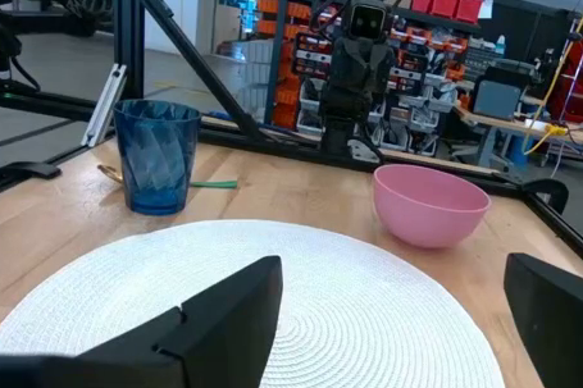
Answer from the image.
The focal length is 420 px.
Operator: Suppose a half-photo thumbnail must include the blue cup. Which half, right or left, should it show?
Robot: left
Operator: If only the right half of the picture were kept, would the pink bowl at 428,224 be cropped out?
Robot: no
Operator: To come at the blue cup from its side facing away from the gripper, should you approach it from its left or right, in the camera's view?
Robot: left
